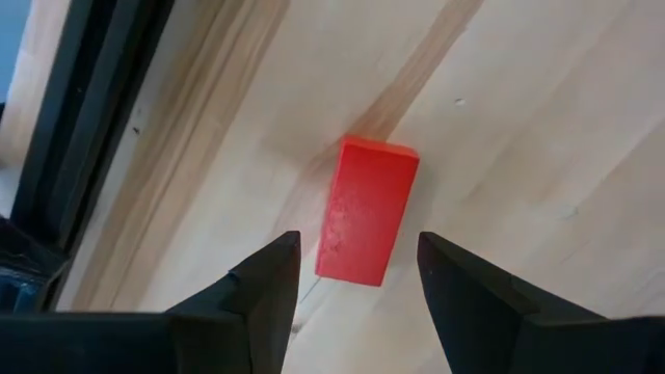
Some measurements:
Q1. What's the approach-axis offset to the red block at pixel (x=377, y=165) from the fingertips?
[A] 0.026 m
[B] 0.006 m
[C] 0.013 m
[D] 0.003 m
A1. [A] 0.026 m

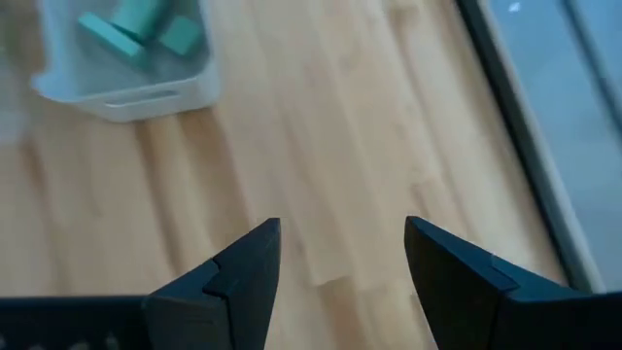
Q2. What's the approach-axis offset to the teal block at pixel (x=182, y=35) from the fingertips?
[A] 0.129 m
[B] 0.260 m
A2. [B] 0.260 m

